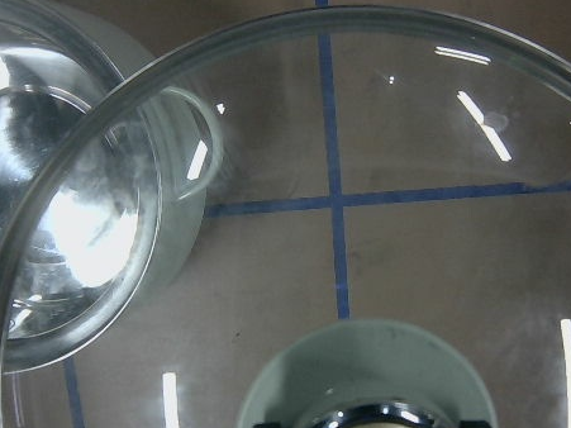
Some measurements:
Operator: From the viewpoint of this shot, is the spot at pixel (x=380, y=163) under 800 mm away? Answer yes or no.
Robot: Yes.
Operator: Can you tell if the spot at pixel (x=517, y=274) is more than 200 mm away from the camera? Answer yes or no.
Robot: Yes.
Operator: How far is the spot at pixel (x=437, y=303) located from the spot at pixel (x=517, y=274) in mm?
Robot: 68 mm.
